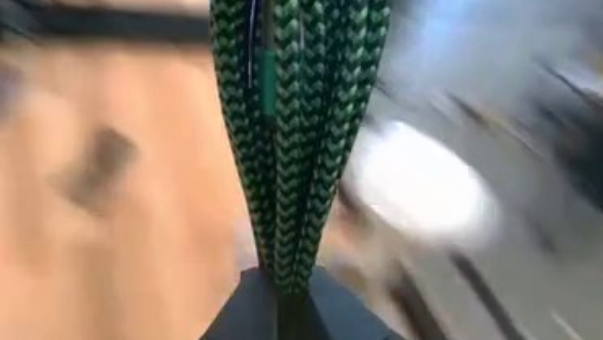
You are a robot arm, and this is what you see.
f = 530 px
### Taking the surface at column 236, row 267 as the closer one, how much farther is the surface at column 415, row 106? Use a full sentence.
Along the optical axis, the surface at column 415, row 106 is offset behind the surface at column 236, row 267 by 213.7 cm.

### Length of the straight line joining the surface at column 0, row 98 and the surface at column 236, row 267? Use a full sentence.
Going straight from the surface at column 0, row 98 to the surface at column 236, row 267 covers 30.8 cm.

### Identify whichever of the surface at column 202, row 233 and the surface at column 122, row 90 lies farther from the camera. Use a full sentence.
Measured from the camera, the farther of the surface at column 202, row 233 and the surface at column 122, row 90 is the surface at column 122, row 90.

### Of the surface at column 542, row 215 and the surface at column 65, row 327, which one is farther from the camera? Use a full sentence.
Between the surface at column 65, row 327 and the surface at column 542, row 215, the object deeper in the scene is the surface at column 542, row 215.

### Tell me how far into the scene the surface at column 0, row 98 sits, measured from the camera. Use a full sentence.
Seen from the camera, the surface at column 0, row 98 lies at a depth of 51.7 cm.

